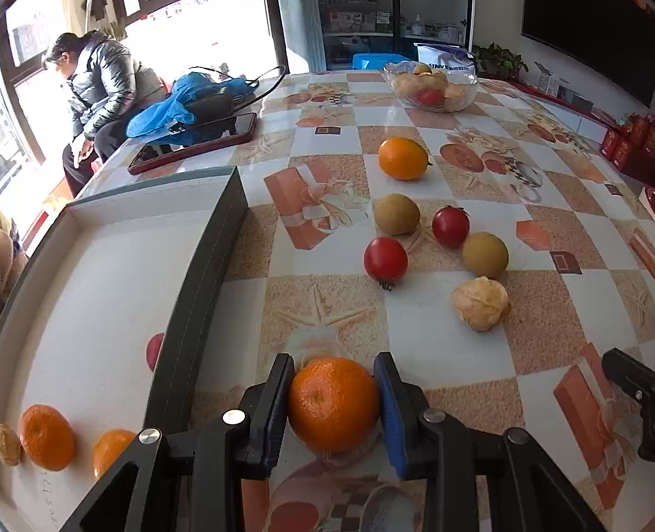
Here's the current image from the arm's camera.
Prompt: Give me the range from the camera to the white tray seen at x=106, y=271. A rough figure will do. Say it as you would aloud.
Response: seventeen centimetres

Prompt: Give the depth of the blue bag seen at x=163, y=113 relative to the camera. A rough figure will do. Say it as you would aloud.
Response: thirty-two centimetres

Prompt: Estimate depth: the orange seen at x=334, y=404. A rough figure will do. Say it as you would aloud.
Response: nine centimetres

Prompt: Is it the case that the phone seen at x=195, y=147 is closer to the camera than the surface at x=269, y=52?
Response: yes

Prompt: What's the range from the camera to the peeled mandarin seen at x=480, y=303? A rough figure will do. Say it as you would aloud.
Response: twelve centimetres

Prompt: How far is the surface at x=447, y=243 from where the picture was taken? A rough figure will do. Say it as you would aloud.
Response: sixteen centimetres

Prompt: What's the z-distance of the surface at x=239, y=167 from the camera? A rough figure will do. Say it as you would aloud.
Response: twenty-four centimetres

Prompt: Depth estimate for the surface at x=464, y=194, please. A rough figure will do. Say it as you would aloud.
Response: twenty centimetres

